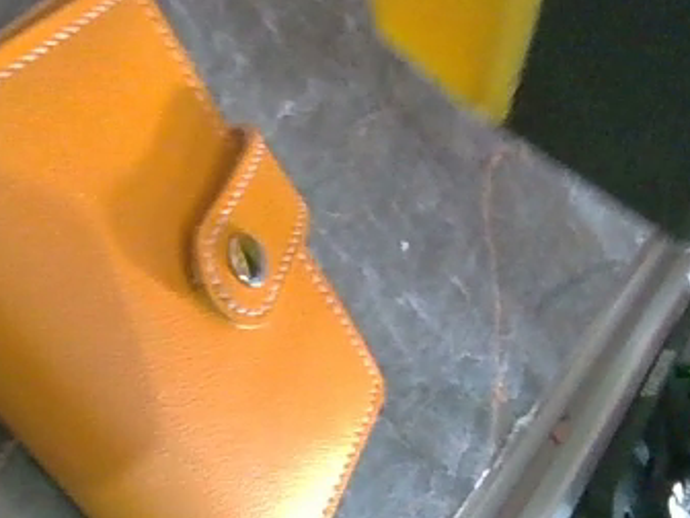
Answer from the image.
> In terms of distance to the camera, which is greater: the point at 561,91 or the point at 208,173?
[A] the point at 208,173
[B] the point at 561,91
A
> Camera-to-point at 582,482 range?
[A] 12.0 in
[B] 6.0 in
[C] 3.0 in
A
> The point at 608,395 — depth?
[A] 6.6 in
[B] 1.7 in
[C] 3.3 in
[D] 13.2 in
D
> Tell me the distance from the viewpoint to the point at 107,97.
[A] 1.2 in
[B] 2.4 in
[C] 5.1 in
C
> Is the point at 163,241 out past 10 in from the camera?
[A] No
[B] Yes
A
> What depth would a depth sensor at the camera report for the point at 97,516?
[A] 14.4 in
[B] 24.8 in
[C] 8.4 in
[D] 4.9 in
D
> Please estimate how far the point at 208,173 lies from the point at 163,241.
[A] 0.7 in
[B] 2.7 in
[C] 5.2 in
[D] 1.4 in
A
